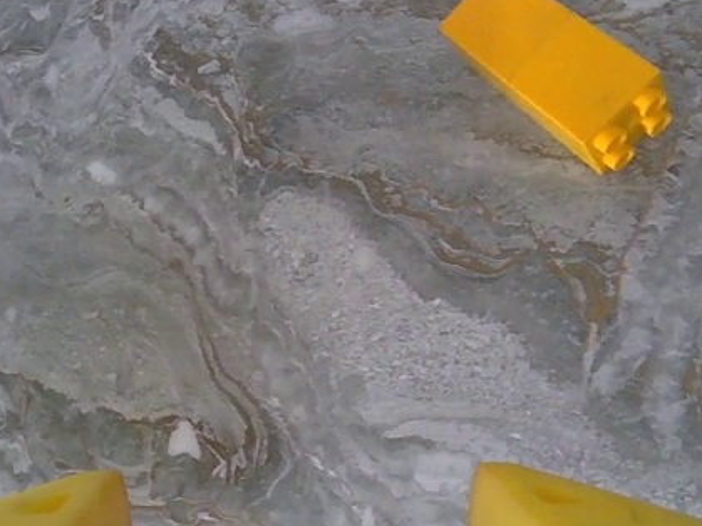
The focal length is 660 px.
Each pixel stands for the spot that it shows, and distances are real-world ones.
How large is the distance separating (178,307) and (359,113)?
13.6 cm

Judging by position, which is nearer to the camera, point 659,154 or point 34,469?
point 659,154

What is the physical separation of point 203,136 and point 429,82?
0.133 metres

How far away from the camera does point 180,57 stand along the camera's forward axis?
379mm

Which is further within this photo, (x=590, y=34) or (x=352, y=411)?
(x=352, y=411)

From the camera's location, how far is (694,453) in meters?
0.212

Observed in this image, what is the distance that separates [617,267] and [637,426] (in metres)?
0.053

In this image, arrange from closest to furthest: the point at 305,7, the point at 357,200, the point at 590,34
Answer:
the point at 590,34 < the point at 357,200 < the point at 305,7

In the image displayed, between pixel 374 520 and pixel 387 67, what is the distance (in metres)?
0.196

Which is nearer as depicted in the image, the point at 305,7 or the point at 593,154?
the point at 593,154

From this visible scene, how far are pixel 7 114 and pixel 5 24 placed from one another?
0.296 feet

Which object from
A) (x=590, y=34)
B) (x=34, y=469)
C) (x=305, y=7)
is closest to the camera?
(x=590, y=34)

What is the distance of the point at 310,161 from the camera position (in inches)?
12.33

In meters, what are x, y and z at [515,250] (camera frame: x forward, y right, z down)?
(0.254, 0.062, -0.005)

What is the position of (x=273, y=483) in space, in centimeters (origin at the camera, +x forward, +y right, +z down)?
(28.5, -3.4, 9.6)

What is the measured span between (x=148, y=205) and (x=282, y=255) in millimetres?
105

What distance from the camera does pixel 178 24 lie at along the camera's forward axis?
387mm

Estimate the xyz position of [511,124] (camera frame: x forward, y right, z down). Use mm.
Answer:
(266, 64, -55)

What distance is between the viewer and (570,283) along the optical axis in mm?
242

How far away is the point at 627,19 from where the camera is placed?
251 mm

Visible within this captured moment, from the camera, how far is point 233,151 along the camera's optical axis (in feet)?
1.115

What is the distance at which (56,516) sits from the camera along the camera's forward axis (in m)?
0.073

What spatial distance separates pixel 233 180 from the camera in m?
0.335
